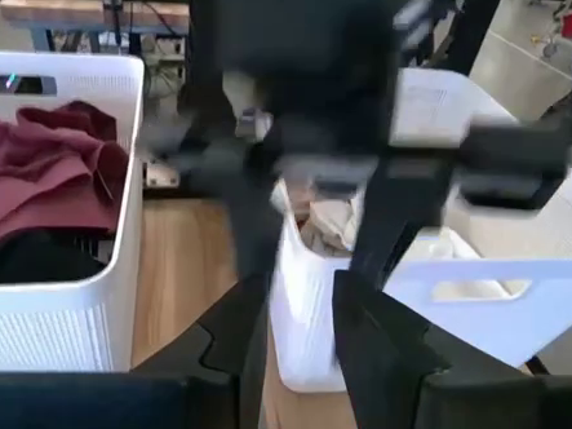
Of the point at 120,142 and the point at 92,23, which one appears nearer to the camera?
the point at 120,142

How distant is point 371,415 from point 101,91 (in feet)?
1.730

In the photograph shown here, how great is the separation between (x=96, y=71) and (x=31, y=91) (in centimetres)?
8.3

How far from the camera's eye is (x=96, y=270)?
359 millimetres

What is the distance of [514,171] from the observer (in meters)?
0.161

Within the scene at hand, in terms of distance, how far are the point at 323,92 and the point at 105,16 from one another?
1.475 metres

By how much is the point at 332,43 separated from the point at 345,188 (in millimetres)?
72

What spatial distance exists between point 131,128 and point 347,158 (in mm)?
429

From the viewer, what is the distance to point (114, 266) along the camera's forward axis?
250 millimetres

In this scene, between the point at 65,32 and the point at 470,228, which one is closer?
the point at 470,228

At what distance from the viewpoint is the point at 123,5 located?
1386mm

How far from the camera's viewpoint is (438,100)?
0.610m

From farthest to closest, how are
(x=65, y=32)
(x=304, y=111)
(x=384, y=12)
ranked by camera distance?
(x=65, y=32), (x=304, y=111), (x=384, y=12)

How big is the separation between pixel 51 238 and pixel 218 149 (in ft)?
0.820

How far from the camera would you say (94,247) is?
405mm

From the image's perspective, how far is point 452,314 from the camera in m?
0.315

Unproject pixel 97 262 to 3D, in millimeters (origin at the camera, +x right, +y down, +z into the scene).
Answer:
(-170, 44, 368)

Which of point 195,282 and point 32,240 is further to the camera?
point 195,282

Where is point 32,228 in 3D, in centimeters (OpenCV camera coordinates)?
(-22.1, 1.2, 35.2)

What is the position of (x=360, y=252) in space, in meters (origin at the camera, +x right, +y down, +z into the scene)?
(0.030, 0.015, 0.171)

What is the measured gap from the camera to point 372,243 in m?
0.169

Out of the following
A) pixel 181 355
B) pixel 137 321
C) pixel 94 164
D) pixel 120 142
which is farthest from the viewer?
pixel 120 142

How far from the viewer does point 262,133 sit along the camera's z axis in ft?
0.613
